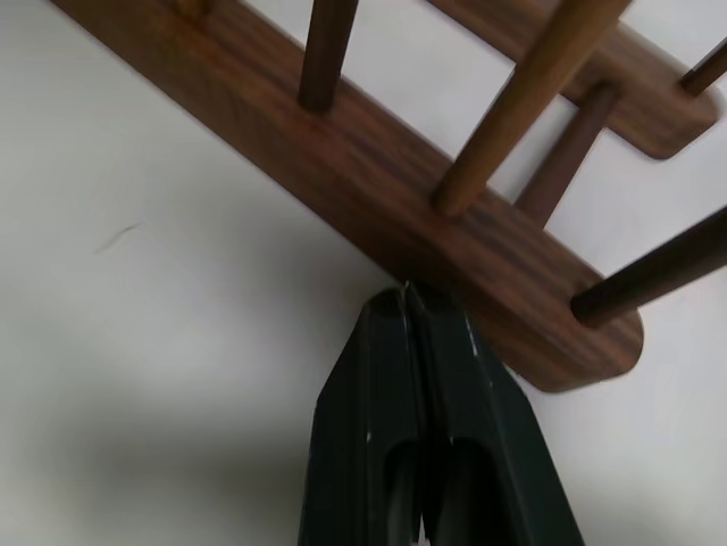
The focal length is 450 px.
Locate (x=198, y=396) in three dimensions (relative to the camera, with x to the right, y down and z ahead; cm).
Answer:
(-3.1, 2.4, 8.8)

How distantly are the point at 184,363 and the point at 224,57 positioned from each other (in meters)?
0.07

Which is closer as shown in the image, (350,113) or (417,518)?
(417,518)

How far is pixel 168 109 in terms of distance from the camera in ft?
0.37

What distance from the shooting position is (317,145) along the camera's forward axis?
0.313ft

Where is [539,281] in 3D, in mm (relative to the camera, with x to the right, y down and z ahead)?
(38, 2, 93)

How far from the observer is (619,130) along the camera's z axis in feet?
0.53

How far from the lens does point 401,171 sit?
0.10m

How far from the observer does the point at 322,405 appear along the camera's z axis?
0.06 metres

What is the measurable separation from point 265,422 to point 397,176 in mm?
57

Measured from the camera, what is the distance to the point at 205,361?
0.09 metres

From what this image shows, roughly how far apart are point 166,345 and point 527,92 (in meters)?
0.08

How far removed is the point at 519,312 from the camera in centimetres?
9.1

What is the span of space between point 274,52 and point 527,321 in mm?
82

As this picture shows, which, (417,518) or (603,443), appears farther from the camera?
(603,443)

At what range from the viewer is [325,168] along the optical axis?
3.77 inches

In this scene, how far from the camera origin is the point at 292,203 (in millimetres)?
109

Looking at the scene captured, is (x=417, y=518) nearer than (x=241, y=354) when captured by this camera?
Yes

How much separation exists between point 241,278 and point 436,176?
0.159ft

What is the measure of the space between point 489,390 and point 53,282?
0.09 metres

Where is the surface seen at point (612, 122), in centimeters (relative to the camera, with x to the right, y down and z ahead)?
(9.3, -5.5, 16.1)
